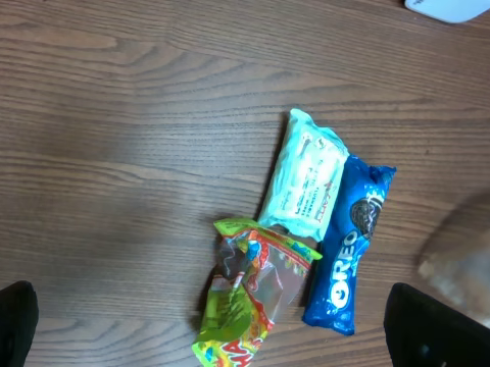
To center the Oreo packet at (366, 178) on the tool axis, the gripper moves 16.7 centimeters right and 7.4 centimeters down.
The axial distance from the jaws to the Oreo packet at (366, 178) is 24.1 centimeters.
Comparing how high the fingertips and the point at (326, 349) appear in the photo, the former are higher.
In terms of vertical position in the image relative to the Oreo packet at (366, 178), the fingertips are further down.
